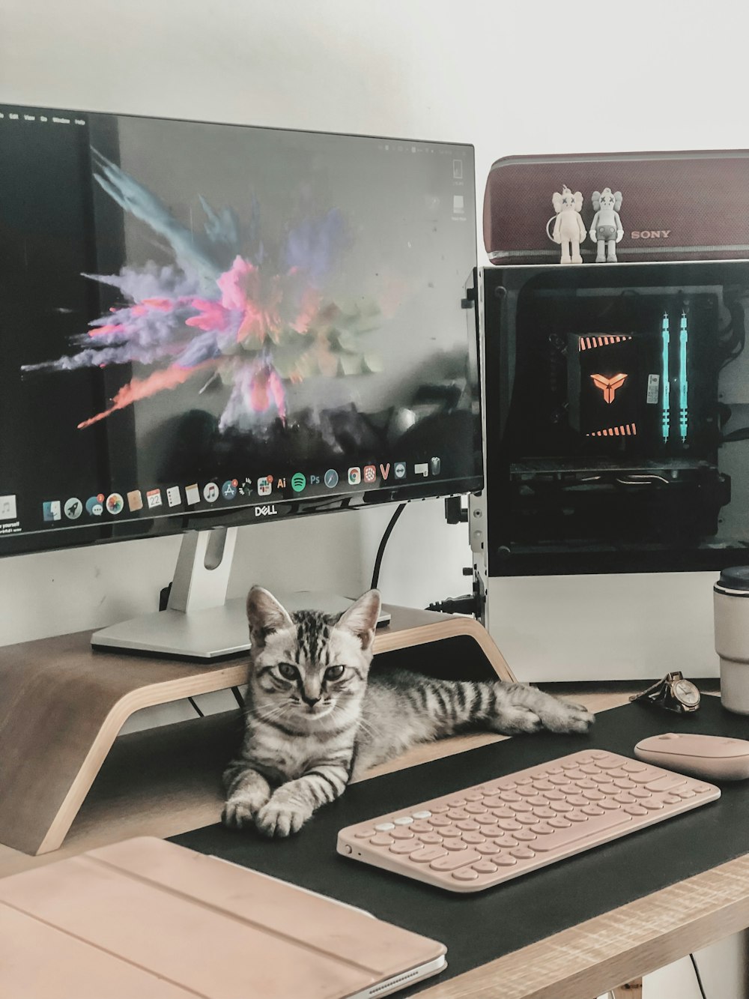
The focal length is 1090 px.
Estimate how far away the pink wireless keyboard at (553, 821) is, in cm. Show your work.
Endpoints: (338, 852), (720, 793)
Actual size ≈ 28.6 cm
Size in the image = √((720 − 338)² + (852 − 793)²) = 387 px
Distance = focal length × actual size / size in the image = 1090 × 28.6 / 387 = 80.6 cm
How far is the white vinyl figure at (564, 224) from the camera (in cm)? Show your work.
Endpoints: (565, 185), (565, 264)
Actual size ≈ 8.8 cm
Size in the image = 264 − 185 = 79 px
Distance = focal length × actual size / size in the image = 1090 × 8.8 / 79 = 121.4 cm
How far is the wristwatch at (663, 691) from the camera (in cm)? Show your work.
Endpoints: (638, 694), (697, 711)
Actual size ≈ 6.1 cm
Size in the image = √((697 − 638)² + (711 − 694)²) = 61 px
Distance = focal length × actual size / size in the image = 1090 × 6.1 / 61 = 109.0 cm
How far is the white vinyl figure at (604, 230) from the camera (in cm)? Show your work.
Endpoints: (606, 188), (606, 262)
Actual size ≈ 8.4 cm
Size in the image = 262 − 188 = 74 px
Distance = focal length × actual size / size in the image = 1090 × 8.4 / 74 = 123.7 cm
